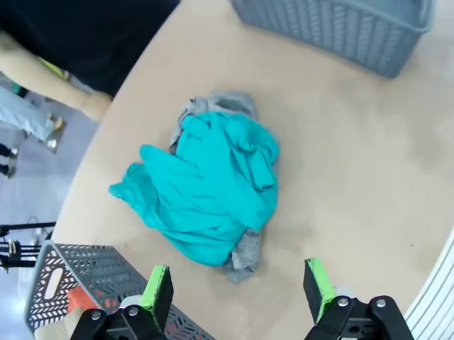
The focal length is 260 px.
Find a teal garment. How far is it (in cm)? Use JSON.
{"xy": [206, 184], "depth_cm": 29.0}
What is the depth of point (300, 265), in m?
0.31
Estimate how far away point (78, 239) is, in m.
0.43
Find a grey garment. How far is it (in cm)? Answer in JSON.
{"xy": [245, 253], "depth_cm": 30.7}
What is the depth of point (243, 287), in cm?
32.8
